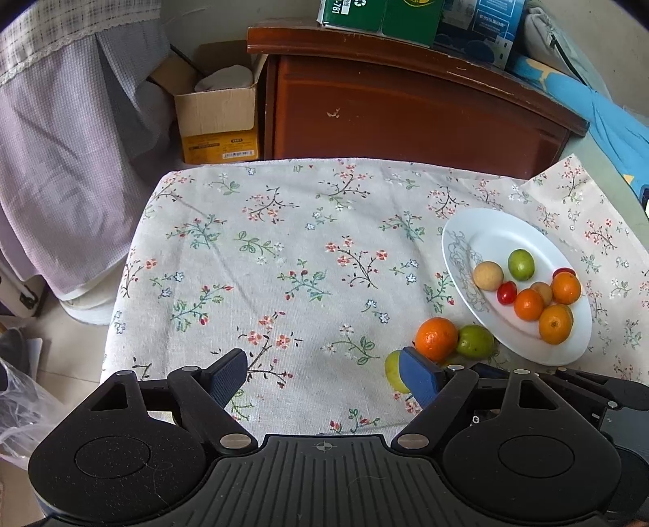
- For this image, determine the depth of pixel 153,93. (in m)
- Maybe 0.322 metres.
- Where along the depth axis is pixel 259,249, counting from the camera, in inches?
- Pixel 259,249 sits about 10.1 inches away.
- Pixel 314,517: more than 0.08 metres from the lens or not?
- no
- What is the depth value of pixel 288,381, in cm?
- Somewhere near 19.0 centimetres.
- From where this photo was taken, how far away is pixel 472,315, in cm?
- Estimated at 24.1 centimetres.
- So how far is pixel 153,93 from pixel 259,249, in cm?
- About 31.4 centimetres, straight-line.
